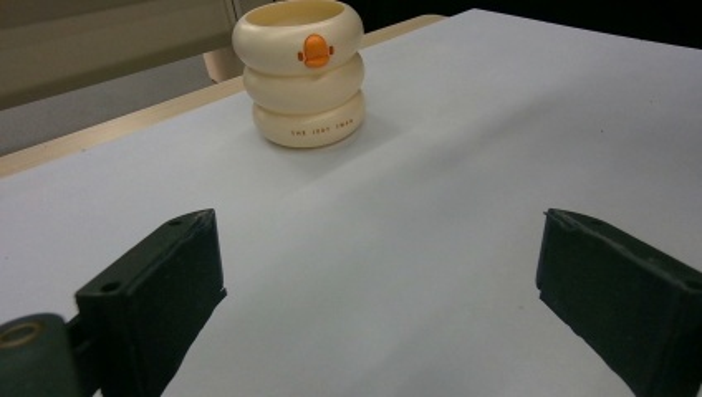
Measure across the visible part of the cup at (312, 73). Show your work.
True span ≈ 9.6 cm
Edges: (244, 75), (364, 73)
Span in pixels = √((364 − 244)² + (75 − 73)²) = 120 px
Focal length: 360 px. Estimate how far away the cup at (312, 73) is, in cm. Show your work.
Depth = focal length × true span ÷ span in pixels = 360 × 9.6 ÷ 120 = 28.8 cm
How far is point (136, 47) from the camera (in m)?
1.432
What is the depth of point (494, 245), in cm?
22.5
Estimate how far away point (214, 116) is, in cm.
37.1
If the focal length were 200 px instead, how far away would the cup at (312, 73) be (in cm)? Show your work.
Depth = focal length × true span ÷ span in pixels = 200 × 9.6 ÷ 120 = 16.0 cm
